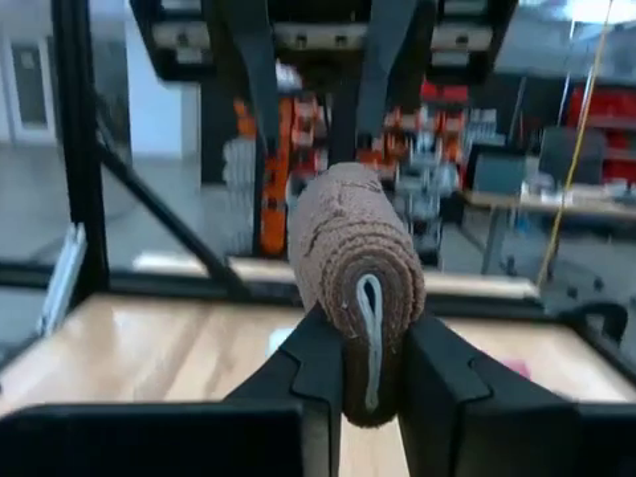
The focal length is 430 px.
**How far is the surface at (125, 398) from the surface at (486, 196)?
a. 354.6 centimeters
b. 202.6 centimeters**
b. 202.6 centimeters

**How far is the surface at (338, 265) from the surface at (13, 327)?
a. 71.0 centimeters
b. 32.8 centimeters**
a. 71.0 centimeters

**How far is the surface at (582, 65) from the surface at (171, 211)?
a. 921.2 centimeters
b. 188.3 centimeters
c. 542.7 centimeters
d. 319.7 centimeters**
c. 542.7 centimeters

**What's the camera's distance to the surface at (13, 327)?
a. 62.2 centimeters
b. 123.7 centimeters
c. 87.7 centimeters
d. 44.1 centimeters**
a. 62.2 centimeters

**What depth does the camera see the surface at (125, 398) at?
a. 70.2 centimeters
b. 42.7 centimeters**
b. 42.7 centimeters

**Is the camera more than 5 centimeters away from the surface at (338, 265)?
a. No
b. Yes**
b. Yes

